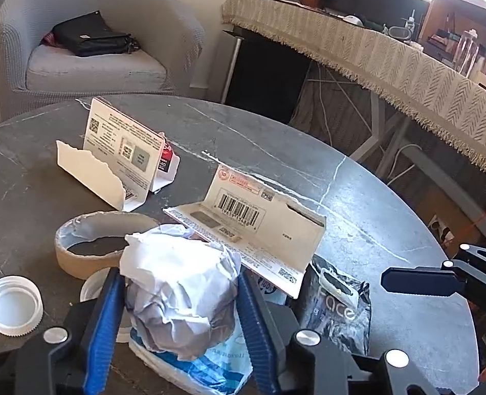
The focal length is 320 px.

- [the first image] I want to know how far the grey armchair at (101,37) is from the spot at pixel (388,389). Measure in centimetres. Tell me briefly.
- Looks like 124.6 cm.
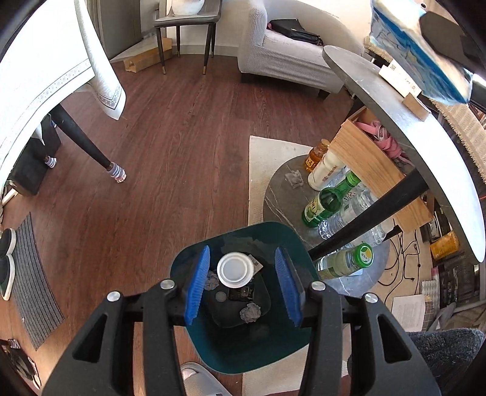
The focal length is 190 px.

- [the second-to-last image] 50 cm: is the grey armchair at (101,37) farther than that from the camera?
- Yes.
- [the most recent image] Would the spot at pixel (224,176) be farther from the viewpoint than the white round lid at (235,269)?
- Yes.
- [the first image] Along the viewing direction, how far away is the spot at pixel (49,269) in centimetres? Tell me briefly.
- 14.5 cm or so.
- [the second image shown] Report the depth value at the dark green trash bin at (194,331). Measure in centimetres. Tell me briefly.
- Close to 23.4 cm.
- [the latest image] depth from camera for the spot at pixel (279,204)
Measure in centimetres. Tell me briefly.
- It's about 50.1 cm away.
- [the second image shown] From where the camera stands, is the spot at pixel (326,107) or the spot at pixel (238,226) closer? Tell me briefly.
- Pretty sure it's the spot at pixel (238,226).
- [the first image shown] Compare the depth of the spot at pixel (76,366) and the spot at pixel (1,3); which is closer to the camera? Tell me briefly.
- It's the spot at pixel (76,366).
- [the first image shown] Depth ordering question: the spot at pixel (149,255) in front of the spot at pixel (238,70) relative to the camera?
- Yes.
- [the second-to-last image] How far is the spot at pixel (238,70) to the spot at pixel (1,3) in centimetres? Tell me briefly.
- approx 120.9 cm
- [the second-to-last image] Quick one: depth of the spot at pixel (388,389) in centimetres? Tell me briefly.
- 6.1 cm, roughly.
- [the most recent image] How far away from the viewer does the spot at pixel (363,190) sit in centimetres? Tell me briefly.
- 33.0 cm, roughly.
